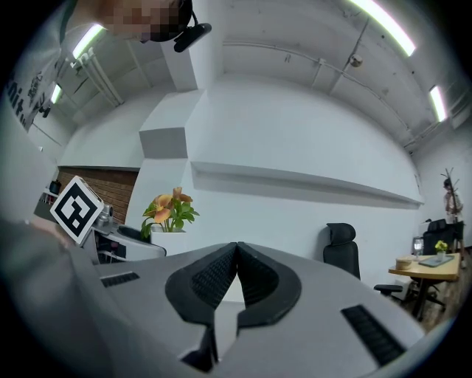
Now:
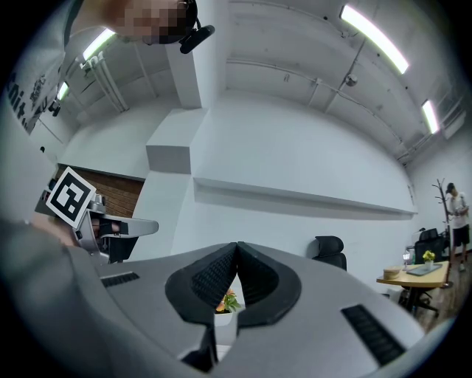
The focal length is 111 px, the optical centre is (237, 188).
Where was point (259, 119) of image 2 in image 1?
[260, 99]
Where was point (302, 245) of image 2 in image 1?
[313, 233]
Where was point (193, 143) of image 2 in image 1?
[188, 123]
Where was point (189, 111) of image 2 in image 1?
[184, 93]
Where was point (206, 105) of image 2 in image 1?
[202, 86]
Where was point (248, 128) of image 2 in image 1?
[249, 109]
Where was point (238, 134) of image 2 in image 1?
[238, 115]
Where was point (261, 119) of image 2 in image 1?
[263, 100]
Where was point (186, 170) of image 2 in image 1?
[182, 154]
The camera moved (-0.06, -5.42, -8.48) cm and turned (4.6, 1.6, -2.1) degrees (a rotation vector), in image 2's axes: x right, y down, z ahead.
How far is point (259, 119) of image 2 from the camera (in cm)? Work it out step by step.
Match in image 1: (260, 99)
Lens distortion: too large to triangulate
Estimated depth ≈ 114.5 cm
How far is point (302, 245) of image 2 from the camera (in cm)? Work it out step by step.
Match in image 1: (313, 233)
Lens distortion: too large to triangulate
Estimated depth ≈ 80.8 cm
